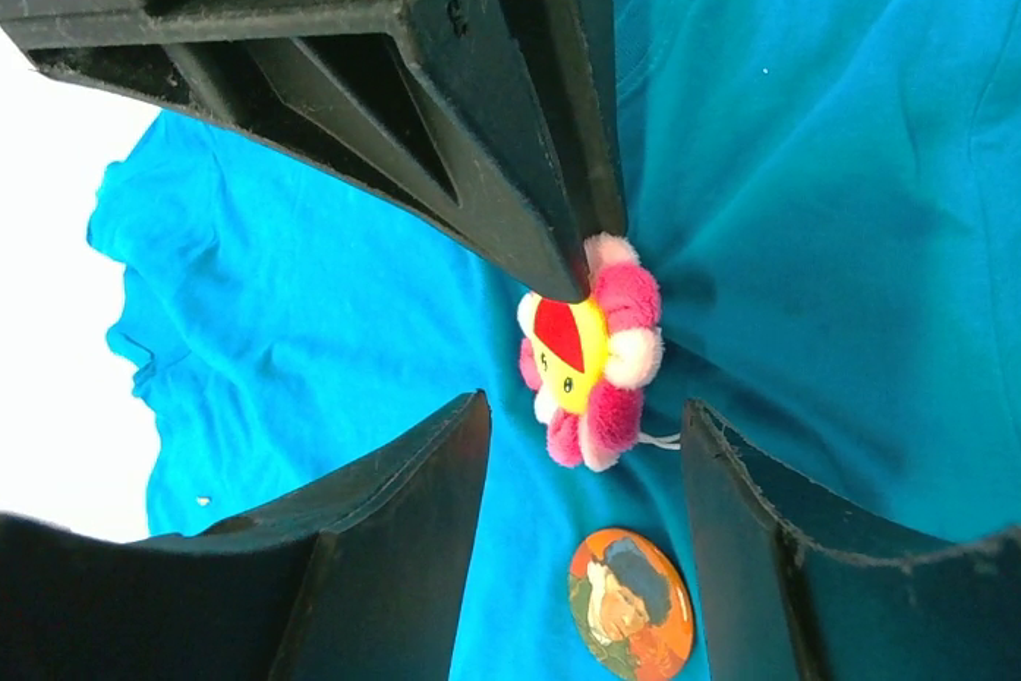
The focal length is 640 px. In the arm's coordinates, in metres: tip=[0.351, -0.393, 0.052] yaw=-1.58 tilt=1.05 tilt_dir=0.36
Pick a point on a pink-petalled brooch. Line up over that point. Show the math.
Pink-petalled brooch: pixel (592, 347)
Spot straight below the gripper: (601, 408)
Gap right in the picture ~ 0.000 m
Gap up in the picture ~ 0.014 m
Picture right, in the arm's axes = (cos(yaw), sin(yaw)) = (cos(-1.58), sin(-1.58)) = (-0.009, -1.000)
Picture up, in the arm's axes = (-sin(yaw), cos(yaw)) = (1.000, -0.009)
Move = gap right * picture right + gap up * picture up = 0.000 * (-0.009, -1.000) + 0.014 * (1.000, -0.009) = (0.014, 0.000) m
New position = tip + move = (0.351, -0.393) + (0.014, 0.000) = (0.365, -0.393) m
Length of the move = sqrt(0.014**2 + 0.000**2) = 0.014 m
Lined up before the move (within 0.02 m)? 0.014 < 0.02, so yes
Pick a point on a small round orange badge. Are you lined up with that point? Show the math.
Small round orange badge: pixel (632, 607)
Spot straight below the gripper: (601, 408)
Gap right in the picture ~ -0.005 m (as if seen from straight overhead; perspective puts the point's pixel right of the landing spot)
Gap up in the picture ~ -0.056 m
Picture right, in the arm's axes = (cos(yaw), sin(yaw)) = (cos(-1.58), sin(-1.58)) = (-0.009, -1.000)
Picture up, in the arm's axes = (-sin(yaw), cos(yaw)) = (1.000, -0.009)
Move = gap right * picture right + gap up * picture up = -0.005 * (-0.009, -1.000) + (-0.056) * (1.000, -0.009) = (-0.056, 0.006) m
New position = tip + move = (0.351, -0.393) + (-0.056, 0.006) = (0.295, -0.387) m
Length of the move = sqrt((-0.056)**2 + 0.006**2) = 0.056 m
Lined up (within 0.02 m)? 0.056 >= 0.02, so no
